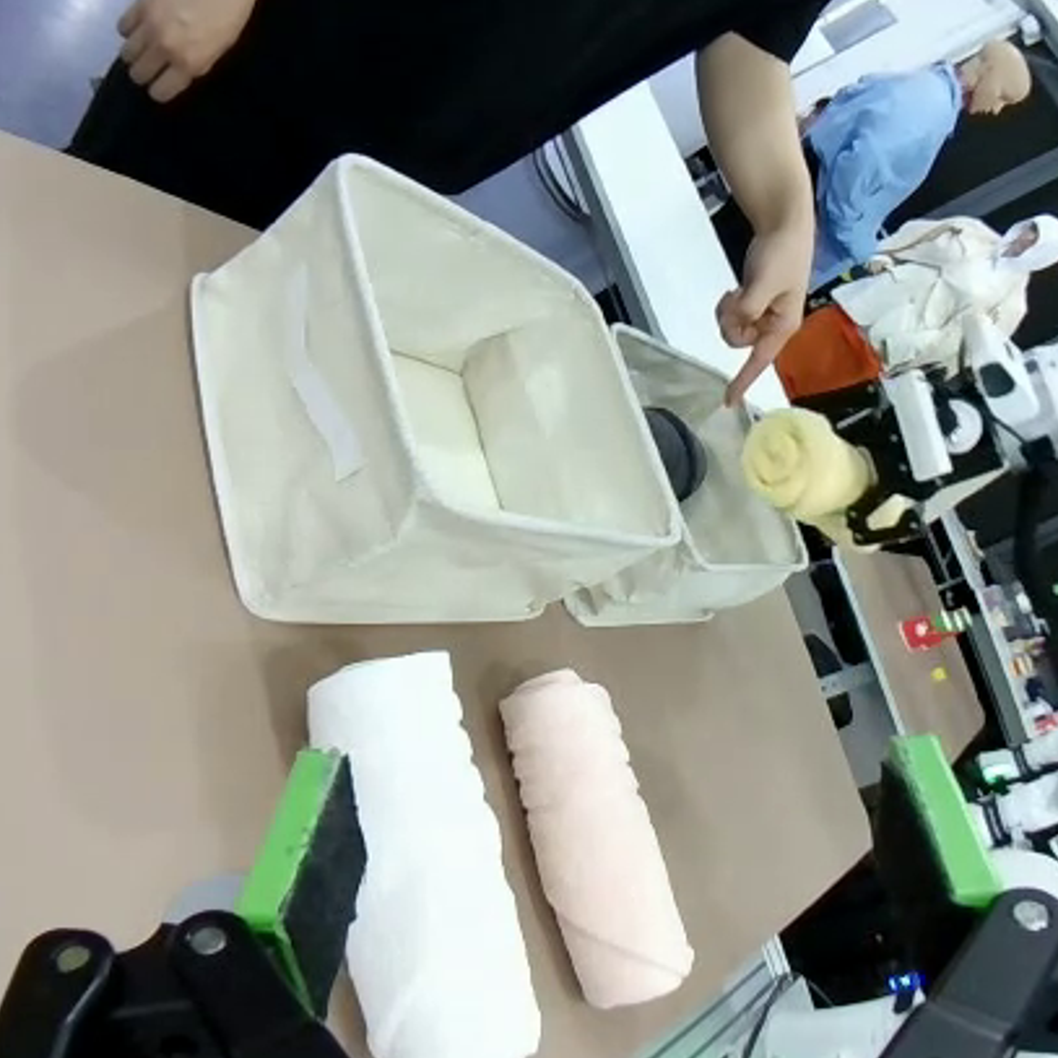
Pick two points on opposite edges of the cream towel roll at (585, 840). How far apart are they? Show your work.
Actual size ~ 7.4 cm
Edge pixels: (536, 856), (650, 820)
Size in pixels = sqrt((650 - 536)**2 + (856 - 820)**2) = 120 px
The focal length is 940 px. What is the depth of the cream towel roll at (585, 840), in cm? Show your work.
Depth = focal length * actual size / size in pixels = 940 * 7.4 / 120 = 58.0 cm
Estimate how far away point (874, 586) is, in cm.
211.5
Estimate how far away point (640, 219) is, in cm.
142.8
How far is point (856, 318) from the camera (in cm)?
290.3
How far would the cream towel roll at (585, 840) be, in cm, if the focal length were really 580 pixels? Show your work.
Depth = focal length * actual size / size in pixels = 580 * 7.4 / 120 = 35.8 cm
